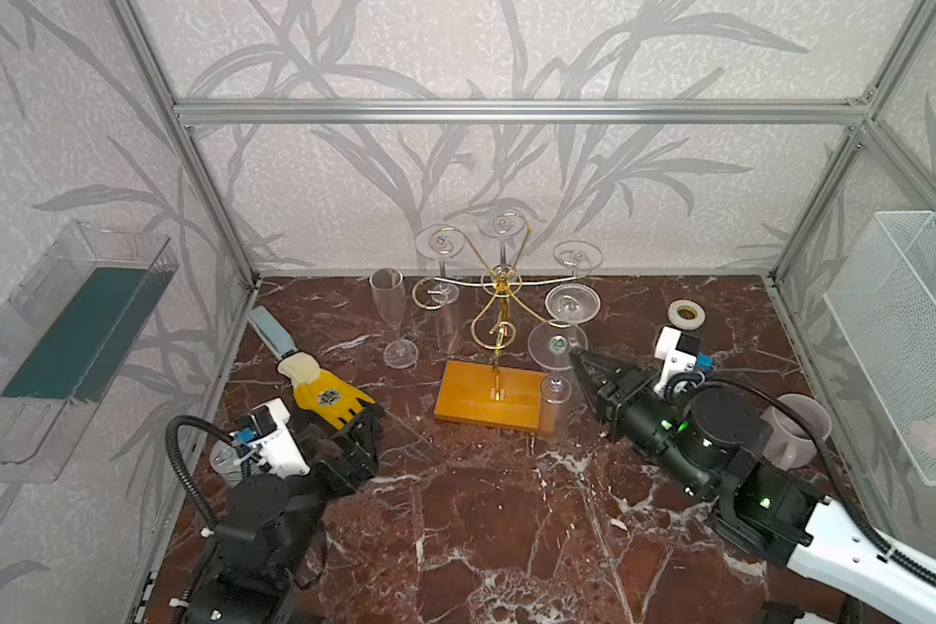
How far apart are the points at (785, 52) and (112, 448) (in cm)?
123.7
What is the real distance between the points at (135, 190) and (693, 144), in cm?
97.7
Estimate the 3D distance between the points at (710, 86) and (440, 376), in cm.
69.8
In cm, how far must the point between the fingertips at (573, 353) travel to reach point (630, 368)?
7.5
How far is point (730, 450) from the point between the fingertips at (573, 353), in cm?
22.0
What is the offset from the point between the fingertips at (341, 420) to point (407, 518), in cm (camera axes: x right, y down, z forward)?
6.2, 18.4, 16.3
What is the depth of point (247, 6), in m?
0.853
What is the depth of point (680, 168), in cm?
109.0
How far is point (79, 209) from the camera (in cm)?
77.8
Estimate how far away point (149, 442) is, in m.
0.934
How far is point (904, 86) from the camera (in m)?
0.914
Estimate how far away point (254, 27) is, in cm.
87.8
